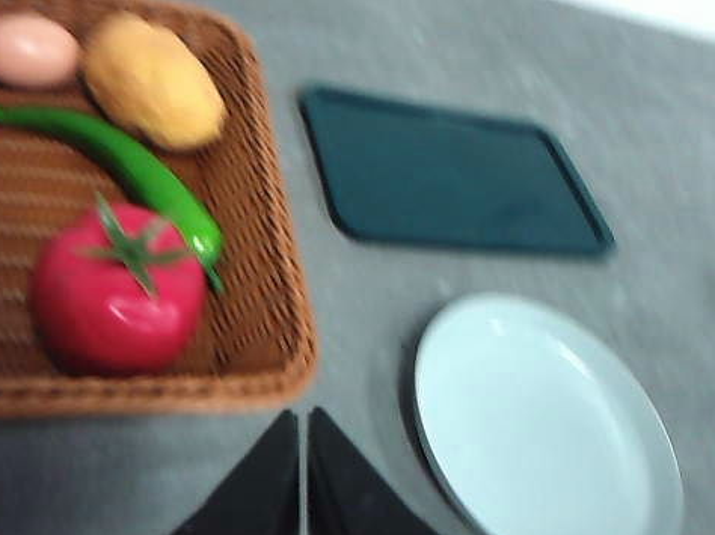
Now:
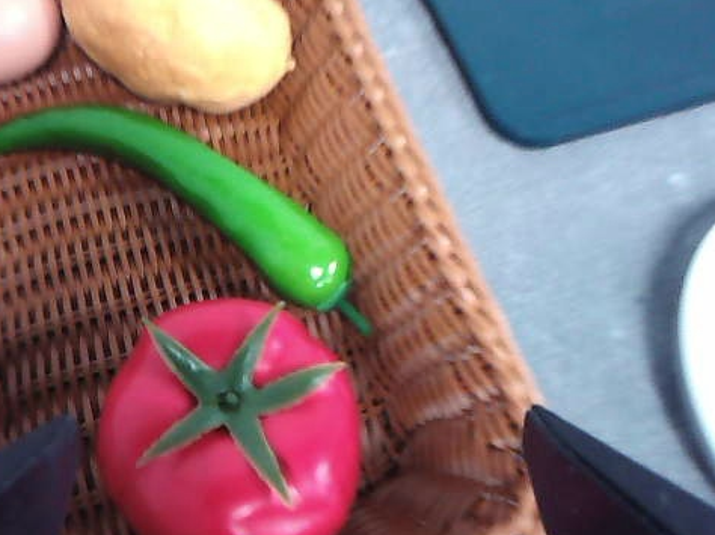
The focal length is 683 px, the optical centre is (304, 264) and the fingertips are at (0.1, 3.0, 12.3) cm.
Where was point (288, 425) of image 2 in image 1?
[162, 276]
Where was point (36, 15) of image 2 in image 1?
[64, 55]
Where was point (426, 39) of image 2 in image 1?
[308, 166]
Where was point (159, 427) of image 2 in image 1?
[85, 251]
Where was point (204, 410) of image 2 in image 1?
[115, 250]
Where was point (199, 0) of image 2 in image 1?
[174, 72]
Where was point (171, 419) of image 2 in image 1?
[94, 246]
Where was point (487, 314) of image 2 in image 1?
[299, 280]
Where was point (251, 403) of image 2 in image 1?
[144, 255]
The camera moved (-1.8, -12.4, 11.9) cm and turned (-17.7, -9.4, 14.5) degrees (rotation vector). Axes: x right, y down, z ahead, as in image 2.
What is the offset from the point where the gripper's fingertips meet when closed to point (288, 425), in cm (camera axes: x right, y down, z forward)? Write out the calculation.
In image 1: (162, 276)
Lens distortion: small
Without the rotation = (162, 276) rotated by (17.7, 9.4, -14.5) degrees = (253, 85)
Parallax in y = 85 - 425 = -340 px
Pixels from centre = 85 - 264 = -179 px
Depth = (focal length · move down - pixels from centre · move ahead) / parallax = (683 · (-12.4) - (-179) · 11.9) / (-340) = (-8469.2 - (-2130.1)) / (-340) = -6339.1 / (-340) = 18.6 cm
Right of the camera = (x - centre x) · depth / focal length = (288 - 304) · 18.6 / 683 = -0.4 cm
Down from the camera = (y - centre y) · depth / focal length = (425 - 264) · 18.6 / 683 = 4.4 cm
From the fingertips = (right, down, depth) - fingertips = (-0.4, 4.4, 18.6) - (0.1, 3.0, 12.3) = (-0.5, 1.4, 6.3) cm
Between the fingers? no
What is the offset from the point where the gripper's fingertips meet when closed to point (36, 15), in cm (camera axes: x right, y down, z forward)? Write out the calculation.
In image 1: (64, 55)
Lens distortion: small
Without the rotation = (64, 55) rotated by (17.7, 9.4, -14.5) degrees = (84, -124)
Parallax in y = -124 - 15 = -139 px
Pixels from centre = -124 - 264 = -388 px
Depth = (focal length · move down - pixels from centre · move ahead) / parallax = (683 · (-12.4) - (-388) · 11.9) / (-139) = (-8469.2 - (-4617.2)) / (-139) = -3852 / (-139) = 27.7 cm
Right of the camera ≈ -10.7 cm
Down from the camera ≈ -10.0 cm
From the fingertips = (right, down, depth) - fingertips = (-10.7, -10.0, 27.7) - (0.1, 3.0, 12.3) = (-10.8, -13.0, 15.4) cm
Between the fingers? no
